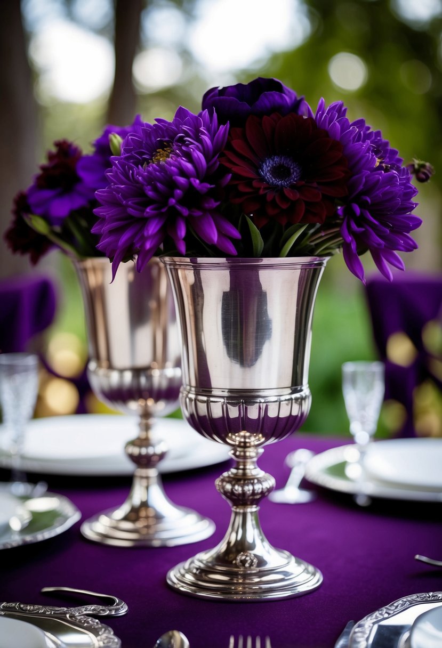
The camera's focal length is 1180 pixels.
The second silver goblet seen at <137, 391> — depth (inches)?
Estimated at 42.0 inches.

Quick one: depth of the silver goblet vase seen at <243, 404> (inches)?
Maybe 35.4 inches.

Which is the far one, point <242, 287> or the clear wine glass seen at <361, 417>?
Farther: the clear wine glass seen at <361, 417>

